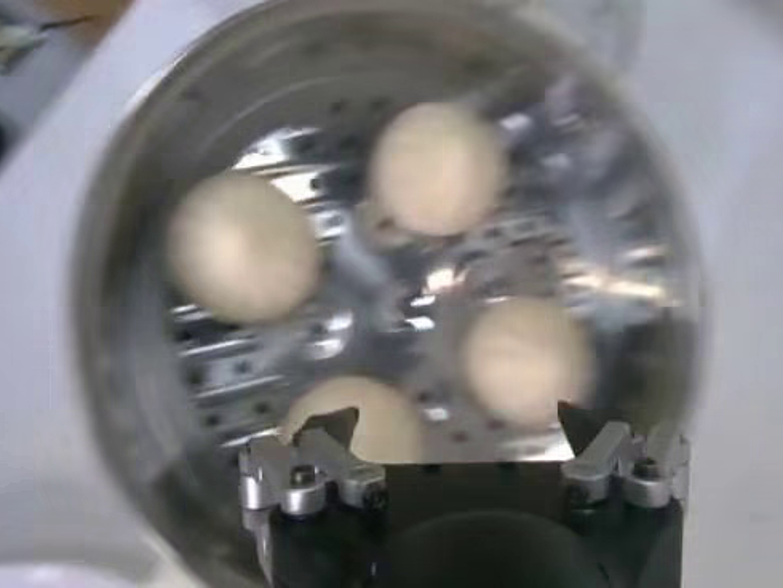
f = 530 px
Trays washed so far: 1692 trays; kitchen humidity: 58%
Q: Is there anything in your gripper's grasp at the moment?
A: No, it looks empty.
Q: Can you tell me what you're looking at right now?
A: I'm looking down past my open gripper at four pale, round, bun-like items in a shiny metal steamer with a perforated floor, on a light surface.
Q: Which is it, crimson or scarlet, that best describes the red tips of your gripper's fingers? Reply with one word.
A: Black
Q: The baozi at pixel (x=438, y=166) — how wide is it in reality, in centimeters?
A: 7.4 centimetres
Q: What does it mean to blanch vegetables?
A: Boil them briefly, then chill in ice water.
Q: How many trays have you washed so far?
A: 1692 trays
